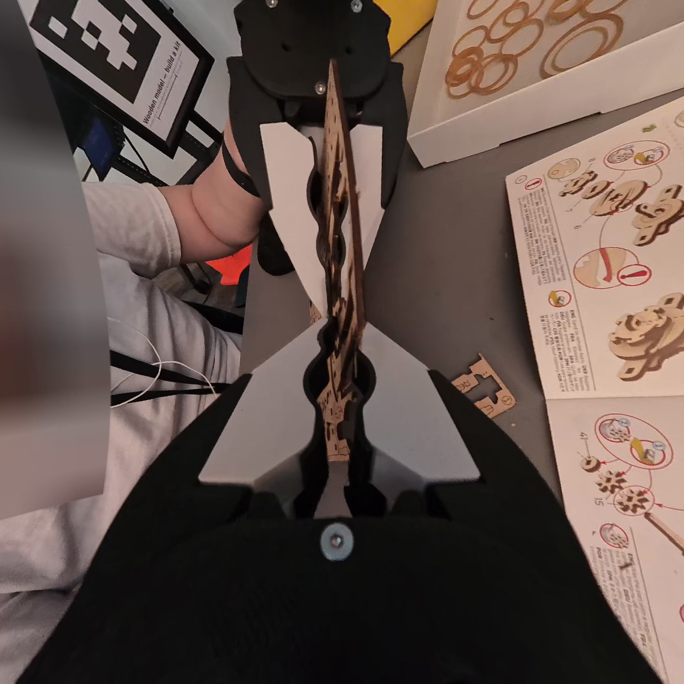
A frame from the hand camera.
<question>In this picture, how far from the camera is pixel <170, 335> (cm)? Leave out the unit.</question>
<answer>35.8</answer>
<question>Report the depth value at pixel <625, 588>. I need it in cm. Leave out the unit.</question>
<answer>11.4</answer>
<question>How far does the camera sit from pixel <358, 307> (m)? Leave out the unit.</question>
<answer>0.105</answer>
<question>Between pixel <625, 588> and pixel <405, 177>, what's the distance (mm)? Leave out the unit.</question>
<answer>282</answer>
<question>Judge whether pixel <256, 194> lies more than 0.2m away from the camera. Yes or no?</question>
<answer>yes</answer>
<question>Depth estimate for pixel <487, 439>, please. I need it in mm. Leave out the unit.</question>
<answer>73</answer>
